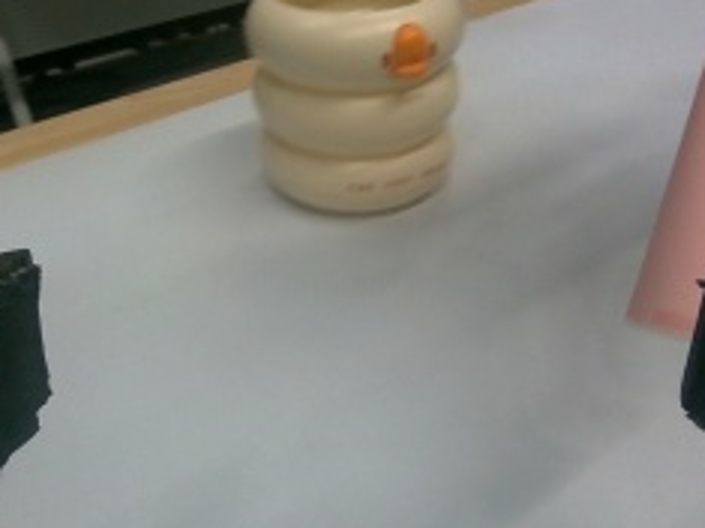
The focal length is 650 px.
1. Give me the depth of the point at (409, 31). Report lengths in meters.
approximately 0.269 m
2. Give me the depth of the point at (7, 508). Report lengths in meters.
approximately 0.201 m
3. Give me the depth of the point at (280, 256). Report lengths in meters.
approximately 0.302 m
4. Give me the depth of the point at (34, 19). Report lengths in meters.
approximately 1.524 m
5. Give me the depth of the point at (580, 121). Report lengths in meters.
approximately 0.402 m
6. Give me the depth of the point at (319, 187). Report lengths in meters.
approximately 0.313 m
